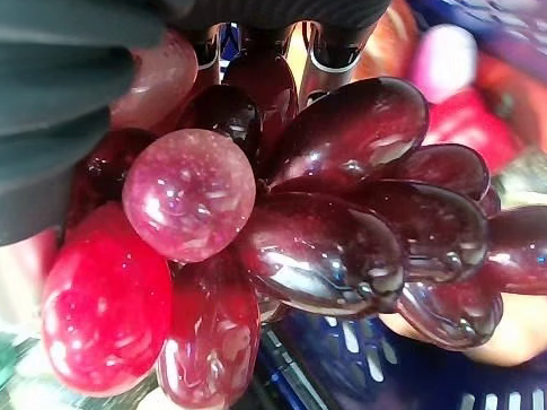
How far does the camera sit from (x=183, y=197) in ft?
0.216

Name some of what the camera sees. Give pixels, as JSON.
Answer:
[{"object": "red grapes", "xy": [316, 205]}]

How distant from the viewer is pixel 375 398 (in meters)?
0.324

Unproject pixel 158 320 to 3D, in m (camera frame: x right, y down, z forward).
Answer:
(-0.023, 0.023, 0.070)

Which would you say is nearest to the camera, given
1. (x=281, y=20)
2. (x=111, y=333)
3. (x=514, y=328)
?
(x=111, y=333)

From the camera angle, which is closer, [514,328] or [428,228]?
[428,228]

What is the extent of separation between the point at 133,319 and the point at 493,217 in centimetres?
8.7

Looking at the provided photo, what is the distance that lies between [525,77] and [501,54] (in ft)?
0.103

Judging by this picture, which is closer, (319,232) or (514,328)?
(319,232)

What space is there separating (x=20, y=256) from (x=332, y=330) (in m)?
0.340

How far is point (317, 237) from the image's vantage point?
0.242 feet

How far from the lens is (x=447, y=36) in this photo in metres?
0.365

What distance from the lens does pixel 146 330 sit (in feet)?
0.220

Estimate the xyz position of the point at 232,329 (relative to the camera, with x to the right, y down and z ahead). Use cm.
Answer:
(-0.9, 2.7, 7.6)

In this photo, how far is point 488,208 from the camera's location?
0.109m

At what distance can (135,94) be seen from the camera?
0.288 feet

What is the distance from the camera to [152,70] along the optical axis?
88mm
